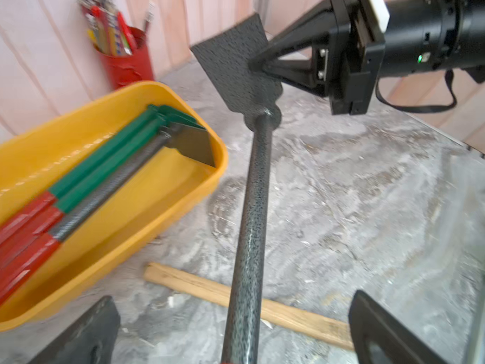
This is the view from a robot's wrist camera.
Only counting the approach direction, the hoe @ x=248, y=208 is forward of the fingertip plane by 7.9 centimetres.
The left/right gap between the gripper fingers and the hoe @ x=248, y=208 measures 1.1 centimetres to the right.
